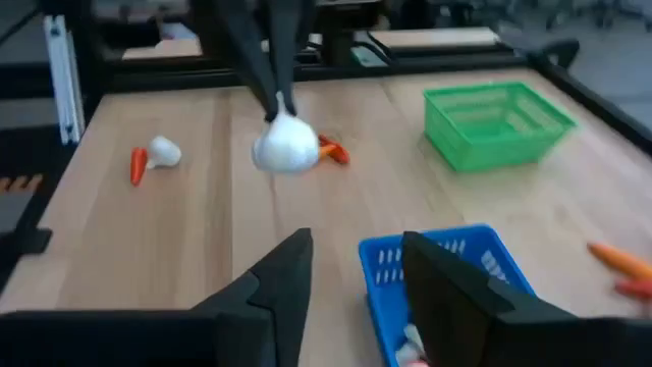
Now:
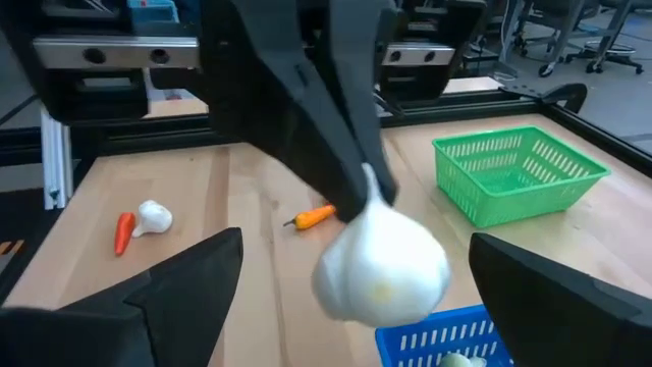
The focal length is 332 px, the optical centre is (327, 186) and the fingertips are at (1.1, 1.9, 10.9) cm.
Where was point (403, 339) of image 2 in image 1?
[381, 254]
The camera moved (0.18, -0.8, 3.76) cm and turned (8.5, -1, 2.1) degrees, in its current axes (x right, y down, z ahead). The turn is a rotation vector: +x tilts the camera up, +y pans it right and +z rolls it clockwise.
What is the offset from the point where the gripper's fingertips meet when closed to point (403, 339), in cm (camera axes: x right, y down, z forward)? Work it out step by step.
In image 1: (381, 254)
Lens distortion: small
Corrected for the turn = (381, 254) rotated by (-8.5, 1, -2.1) degrees = (393, 305)
Parallax in y = 305 - 339 = -34 px
Pixels from centre = 305 - 186 = 119 px
Depth = (focal length × move down - pixels from centre × move ahead) / parallax = (332 × (-0.8) - 119 × 3.76) / (-34) = (-265.6 - 447.44) / (-34) = -713.04 / (-34) = 21.0 cm
Right of the camera ≈ 4.9 cm
Down from the camera ≈ 9.8 cm
Offset = (right, down, depth) - fingertips = (4.9, 9.8, 21.0) - (1.1, 1.9, 10.9) = (3.8, 7.9, 10.1) cm
Would closing now pinch that exact spot? no
